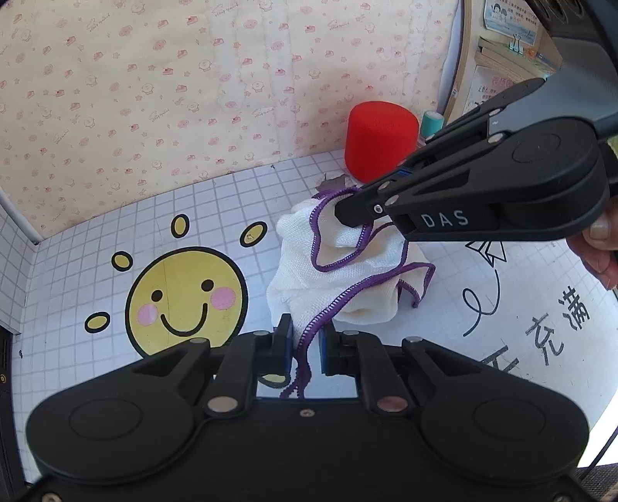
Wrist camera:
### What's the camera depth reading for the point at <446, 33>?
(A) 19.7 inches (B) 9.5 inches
B

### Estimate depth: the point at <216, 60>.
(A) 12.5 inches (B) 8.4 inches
B

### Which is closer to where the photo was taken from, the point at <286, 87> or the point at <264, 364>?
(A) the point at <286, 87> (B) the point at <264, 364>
B

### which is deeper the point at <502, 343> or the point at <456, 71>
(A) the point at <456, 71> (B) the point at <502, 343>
A

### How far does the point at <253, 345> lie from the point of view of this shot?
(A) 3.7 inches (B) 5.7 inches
A

